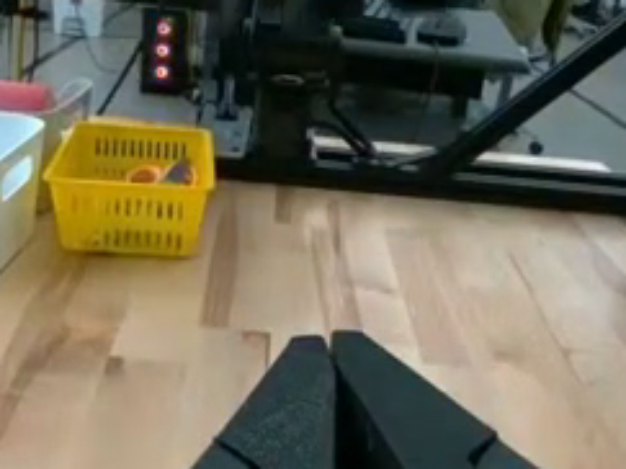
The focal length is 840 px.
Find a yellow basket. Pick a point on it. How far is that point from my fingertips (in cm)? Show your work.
Where the fingertips would meet: pixel (324, 368), depth ≈ 11.0 cm
Yellow basket: pixel (130, 186), depth ≈ 55.7 cm
Forward = object depth - fingertip depth = 55.7 - 11.0 = 44.7 cm
Right of the fingertips ≈ -8.8 cm
Down from the fingertips ≈ -4.3 cm
Distance = √(forward² + right² + down²) = √(44.7² + (-8.8)² + (-4.3)²) = 45.8 cm
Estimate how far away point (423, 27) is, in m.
1.243
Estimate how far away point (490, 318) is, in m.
0.540
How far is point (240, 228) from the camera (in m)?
0.650
